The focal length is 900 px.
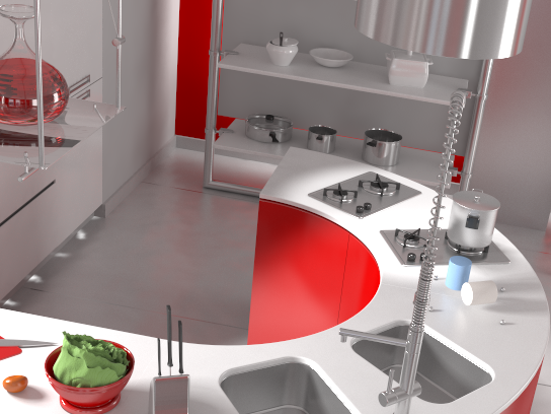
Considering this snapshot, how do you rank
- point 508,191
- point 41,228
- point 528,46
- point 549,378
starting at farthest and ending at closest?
point 508,191 → point 528,46 → point 41,228 → point 549,378

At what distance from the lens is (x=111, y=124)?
538 centimetres

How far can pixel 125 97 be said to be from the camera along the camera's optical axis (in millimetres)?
5515

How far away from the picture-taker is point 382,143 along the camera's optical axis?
5456mm

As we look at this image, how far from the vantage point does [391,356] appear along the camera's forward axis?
3.02m

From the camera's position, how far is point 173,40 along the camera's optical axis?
6.22m

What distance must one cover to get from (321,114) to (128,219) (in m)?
1.45

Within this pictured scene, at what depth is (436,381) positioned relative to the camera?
9.68 feet

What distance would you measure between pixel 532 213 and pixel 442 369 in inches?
124

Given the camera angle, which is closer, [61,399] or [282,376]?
[61,399]

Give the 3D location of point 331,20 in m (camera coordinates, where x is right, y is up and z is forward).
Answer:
(0.36, 1.17, 5.71)

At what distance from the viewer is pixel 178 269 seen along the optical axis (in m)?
4.98

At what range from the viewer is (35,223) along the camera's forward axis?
4.61 meters

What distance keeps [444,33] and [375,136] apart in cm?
260

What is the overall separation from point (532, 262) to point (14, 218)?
300 cm

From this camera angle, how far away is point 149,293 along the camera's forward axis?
472cm

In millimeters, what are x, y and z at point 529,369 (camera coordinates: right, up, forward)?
(796, -511, 2752)

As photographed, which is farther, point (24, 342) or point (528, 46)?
point (528, 46)

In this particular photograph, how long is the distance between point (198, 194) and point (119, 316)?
1.56 metres

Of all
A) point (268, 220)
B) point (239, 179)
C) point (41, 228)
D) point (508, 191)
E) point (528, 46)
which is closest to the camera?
point (268, 220)

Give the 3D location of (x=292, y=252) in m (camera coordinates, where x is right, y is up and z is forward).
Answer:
(0.07, -0.19, 3.86)

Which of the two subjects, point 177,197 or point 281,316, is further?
point 177,197

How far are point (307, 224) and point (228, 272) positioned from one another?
131cm
